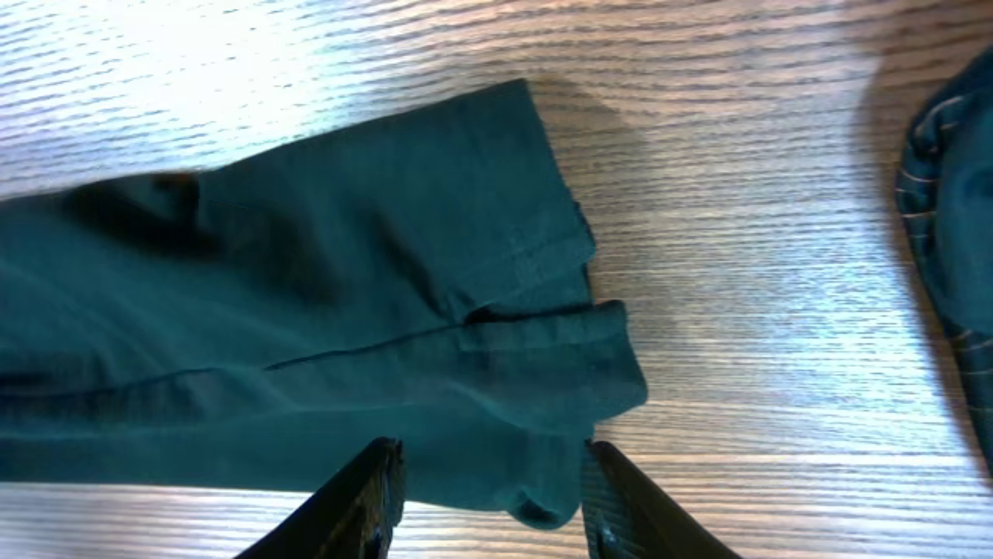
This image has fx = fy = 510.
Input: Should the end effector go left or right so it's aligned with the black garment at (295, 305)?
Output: Left.
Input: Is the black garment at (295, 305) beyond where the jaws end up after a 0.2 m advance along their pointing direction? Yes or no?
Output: No.
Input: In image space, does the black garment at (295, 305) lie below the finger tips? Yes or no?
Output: No.
